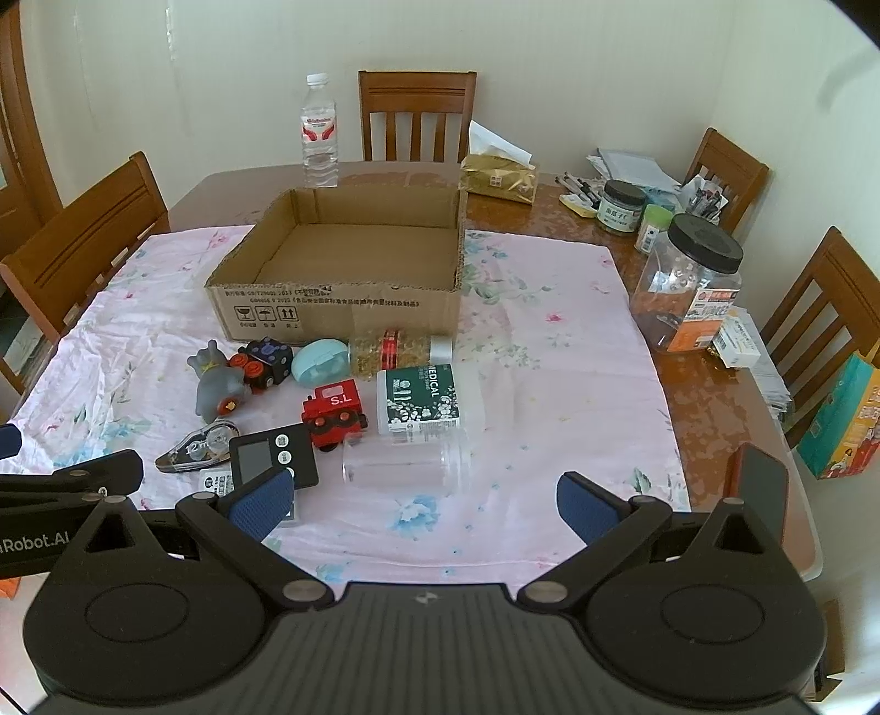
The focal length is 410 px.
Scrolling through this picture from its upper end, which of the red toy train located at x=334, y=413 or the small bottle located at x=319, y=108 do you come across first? The small bottle
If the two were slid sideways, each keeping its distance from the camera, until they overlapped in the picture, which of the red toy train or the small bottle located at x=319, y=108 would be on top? The red toy train
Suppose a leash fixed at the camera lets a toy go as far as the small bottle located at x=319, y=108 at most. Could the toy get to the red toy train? Yes
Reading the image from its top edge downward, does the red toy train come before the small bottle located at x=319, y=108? No
